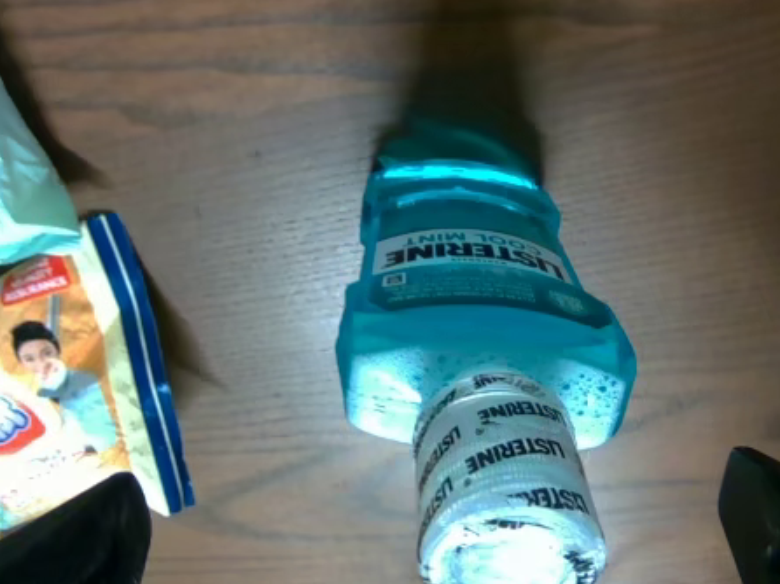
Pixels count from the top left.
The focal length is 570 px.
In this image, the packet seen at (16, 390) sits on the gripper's left.
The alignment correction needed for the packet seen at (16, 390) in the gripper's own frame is 17.7 centimetres left and 6.6 centimetres down.
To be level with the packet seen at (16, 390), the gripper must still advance 13.5 centimetres.
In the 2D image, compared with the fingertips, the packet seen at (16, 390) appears higher.
